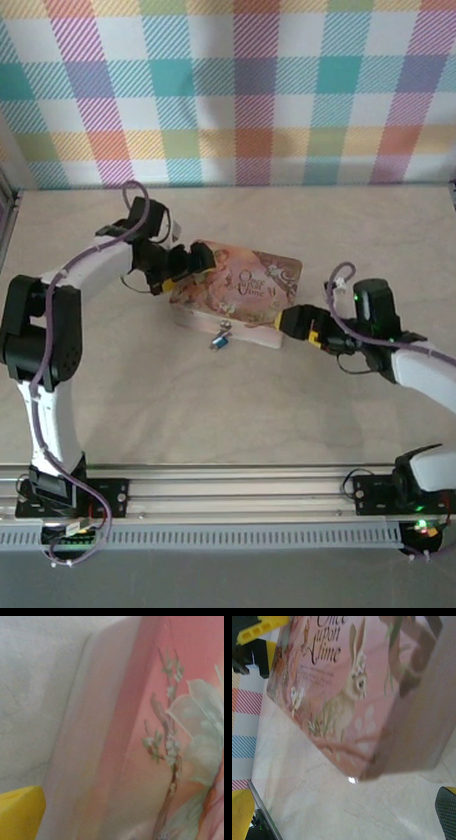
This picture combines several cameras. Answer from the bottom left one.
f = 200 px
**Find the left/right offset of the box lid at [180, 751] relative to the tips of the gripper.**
I'd say 16 millimetres to the right.

